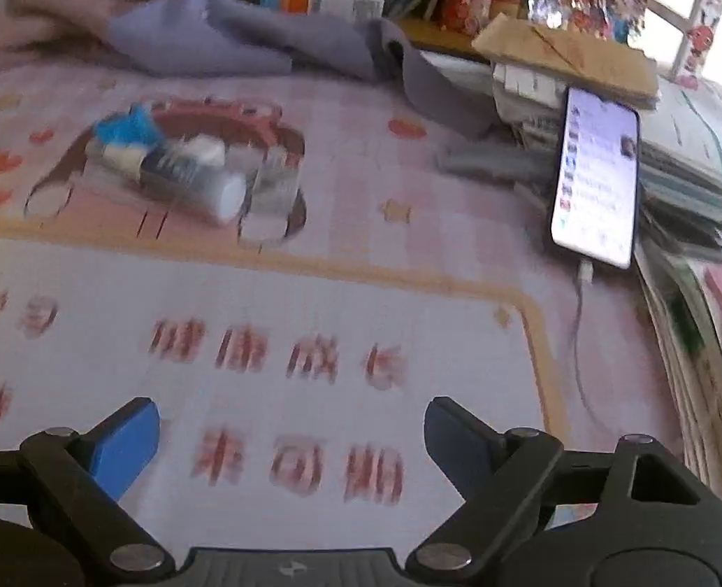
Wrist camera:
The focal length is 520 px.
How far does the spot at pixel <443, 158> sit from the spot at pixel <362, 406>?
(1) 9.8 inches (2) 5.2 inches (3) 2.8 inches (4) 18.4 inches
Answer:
1
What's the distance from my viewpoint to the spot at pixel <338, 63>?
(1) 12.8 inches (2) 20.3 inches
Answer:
2
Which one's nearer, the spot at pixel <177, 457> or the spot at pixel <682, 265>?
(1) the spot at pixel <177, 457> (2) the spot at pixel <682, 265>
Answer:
1
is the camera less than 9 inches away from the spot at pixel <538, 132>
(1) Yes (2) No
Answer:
2
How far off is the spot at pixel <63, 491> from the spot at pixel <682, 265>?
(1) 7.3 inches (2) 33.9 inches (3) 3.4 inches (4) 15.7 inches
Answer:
4
